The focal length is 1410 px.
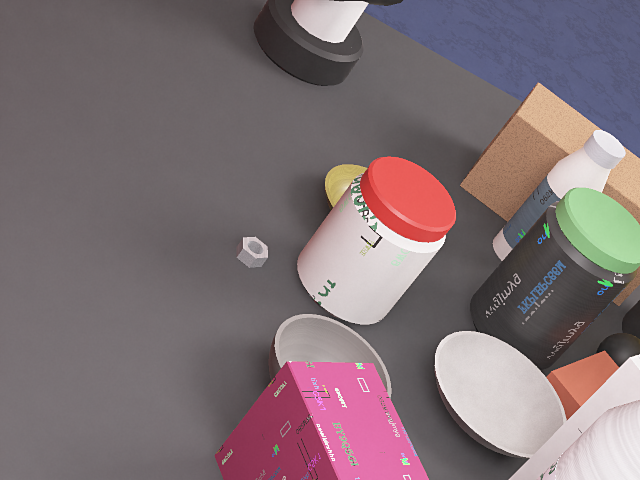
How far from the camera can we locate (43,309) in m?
0.844

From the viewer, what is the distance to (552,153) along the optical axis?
1.145m

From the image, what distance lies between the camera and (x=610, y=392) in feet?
2.700

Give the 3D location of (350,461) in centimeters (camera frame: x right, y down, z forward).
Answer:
(1.6, 11.8, 74.9)

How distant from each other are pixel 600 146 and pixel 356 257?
244 millimetres

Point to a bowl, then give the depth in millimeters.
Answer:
(496, 394), 1007 millimeters

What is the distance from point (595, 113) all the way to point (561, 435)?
2667 millimetres

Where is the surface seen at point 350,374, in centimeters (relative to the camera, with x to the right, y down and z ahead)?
(1.7, 7.6, 79.8)

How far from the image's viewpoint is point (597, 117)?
342.0 centimetres

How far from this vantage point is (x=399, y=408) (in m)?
0.948

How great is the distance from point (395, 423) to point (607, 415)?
12.6 centimetres

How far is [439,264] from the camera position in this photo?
1.092m

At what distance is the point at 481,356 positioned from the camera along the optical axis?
1.014m

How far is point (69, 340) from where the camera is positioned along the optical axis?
32.96 inches

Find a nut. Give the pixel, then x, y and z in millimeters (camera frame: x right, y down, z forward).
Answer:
[252, 252], at (-46, 9, 967)

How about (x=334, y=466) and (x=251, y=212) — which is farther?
(x=251, y=212)

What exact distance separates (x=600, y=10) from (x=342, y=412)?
3311mm

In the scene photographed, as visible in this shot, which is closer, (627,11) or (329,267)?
(329,267)

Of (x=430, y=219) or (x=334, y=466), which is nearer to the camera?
(x=334, y=466)
